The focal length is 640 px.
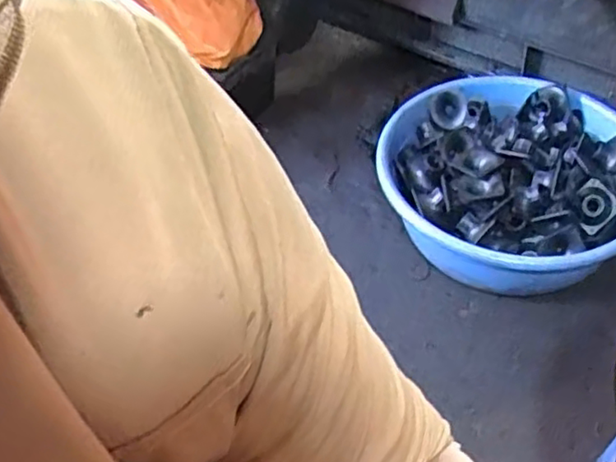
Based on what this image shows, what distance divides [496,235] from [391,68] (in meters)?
0.992

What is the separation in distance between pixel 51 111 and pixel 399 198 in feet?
3.903

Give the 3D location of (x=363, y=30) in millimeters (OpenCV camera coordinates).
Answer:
(202, -657, 2244)

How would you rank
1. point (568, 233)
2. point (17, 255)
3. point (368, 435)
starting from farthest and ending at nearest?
1. point (568, 233)
2. point (368, 435)
3. point (17, 255)

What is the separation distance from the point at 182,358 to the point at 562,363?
1.306m

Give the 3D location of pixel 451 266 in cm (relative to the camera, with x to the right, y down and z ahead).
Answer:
(31.3, 7.7, 136.1)

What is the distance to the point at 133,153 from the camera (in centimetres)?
17.7

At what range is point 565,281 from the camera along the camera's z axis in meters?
1.281

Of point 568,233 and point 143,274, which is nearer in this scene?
point 143,274

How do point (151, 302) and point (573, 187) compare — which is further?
point (573, 187)

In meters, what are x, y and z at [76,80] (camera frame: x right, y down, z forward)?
(-0.053, -0.035, 0.175)

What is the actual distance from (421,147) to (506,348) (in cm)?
50.6

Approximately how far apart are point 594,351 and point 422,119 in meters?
0.684

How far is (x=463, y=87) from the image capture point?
1.612 metres

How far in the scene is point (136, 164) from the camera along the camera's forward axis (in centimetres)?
17.7

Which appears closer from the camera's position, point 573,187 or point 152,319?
point 152,319

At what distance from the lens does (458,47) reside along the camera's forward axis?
2007 mm

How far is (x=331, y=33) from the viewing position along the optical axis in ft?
7.678

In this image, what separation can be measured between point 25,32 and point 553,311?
4.339 ft

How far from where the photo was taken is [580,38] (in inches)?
65.41

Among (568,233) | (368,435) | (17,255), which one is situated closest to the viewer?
(17,255)

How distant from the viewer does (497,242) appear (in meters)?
1.324

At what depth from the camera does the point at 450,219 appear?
1.320m
